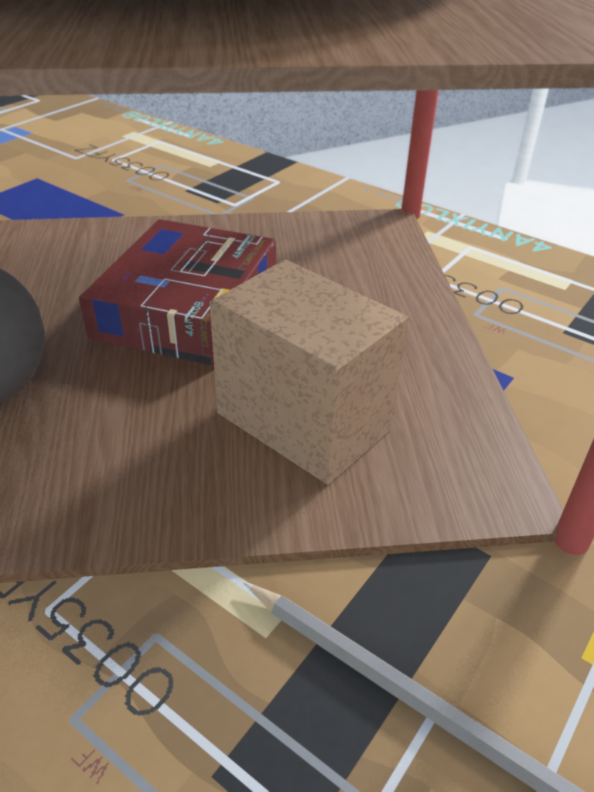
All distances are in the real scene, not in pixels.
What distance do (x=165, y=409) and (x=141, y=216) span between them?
0.196 meters

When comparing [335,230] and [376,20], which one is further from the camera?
[335,230]

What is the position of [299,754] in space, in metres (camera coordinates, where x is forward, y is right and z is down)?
(0.209, 0.001, 0.109)

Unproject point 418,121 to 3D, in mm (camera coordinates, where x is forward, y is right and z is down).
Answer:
(434, 77, -173)

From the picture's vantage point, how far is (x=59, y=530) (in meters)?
0.264

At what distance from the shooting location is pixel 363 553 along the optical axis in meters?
0.263

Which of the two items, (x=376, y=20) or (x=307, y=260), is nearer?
(x=376, y=20)

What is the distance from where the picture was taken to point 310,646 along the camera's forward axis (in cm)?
23.5

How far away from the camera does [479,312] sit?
1.287ft

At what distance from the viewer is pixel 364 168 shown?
262.6 centimetres

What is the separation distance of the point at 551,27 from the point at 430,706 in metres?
0.195

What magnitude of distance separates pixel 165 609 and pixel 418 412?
0.144 m

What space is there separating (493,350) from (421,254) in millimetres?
95

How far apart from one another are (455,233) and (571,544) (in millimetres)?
259

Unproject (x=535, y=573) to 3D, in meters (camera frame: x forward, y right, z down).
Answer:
(0.260, 0.090, 0.067)

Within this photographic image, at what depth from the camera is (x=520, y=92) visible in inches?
120.48

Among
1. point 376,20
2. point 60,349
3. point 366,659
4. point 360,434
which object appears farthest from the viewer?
point 60,349

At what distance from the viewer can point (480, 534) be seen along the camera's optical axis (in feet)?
0.874

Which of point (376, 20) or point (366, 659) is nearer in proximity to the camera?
point (376, 20)

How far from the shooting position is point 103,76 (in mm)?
144

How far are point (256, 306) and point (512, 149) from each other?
112.00 inches

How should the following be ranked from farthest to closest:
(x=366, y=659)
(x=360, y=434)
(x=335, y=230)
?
(x=335, y=230)
(x=360, y=434)
(x=366, y=659)

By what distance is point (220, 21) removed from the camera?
17.5cm
